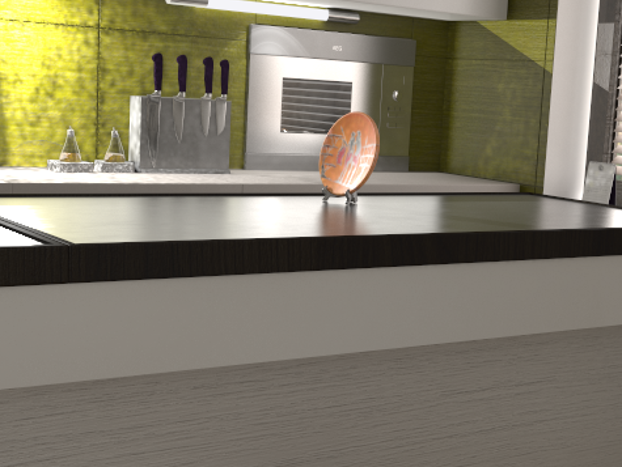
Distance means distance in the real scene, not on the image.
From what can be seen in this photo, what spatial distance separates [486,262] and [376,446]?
45 cm

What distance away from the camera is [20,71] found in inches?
135

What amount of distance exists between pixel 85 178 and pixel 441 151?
152 centimetres

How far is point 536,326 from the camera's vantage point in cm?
214

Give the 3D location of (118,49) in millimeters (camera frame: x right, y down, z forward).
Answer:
(-570, -549, 3563)

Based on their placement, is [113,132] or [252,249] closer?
[252,249]

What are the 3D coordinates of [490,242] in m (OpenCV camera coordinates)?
(0.32, 0.02, 2.04)

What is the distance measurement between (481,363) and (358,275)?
1.84 ft

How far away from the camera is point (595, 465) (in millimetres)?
2580

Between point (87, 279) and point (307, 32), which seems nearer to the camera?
point (87, 279)

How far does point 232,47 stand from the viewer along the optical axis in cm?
376

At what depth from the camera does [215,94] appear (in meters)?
3.75

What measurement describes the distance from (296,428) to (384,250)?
0.42 metres

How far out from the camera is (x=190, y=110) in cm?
355

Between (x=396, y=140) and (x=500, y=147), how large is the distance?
38cm

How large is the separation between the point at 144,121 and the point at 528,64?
1.29 meters

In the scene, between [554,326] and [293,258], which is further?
[554,326]

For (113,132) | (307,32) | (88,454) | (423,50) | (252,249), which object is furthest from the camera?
(423,50)

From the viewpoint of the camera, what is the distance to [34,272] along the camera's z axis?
161 cm

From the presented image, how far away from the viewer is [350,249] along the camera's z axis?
188 centimetres

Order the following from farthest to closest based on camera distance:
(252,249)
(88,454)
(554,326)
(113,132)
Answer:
1. (113,132)
2. (554,326)
3. (88,454)
4. (252,249)

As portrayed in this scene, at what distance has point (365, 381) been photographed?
2.20 metres

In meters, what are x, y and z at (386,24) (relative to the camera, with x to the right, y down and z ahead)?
(0.27, -0.73, 4.06)
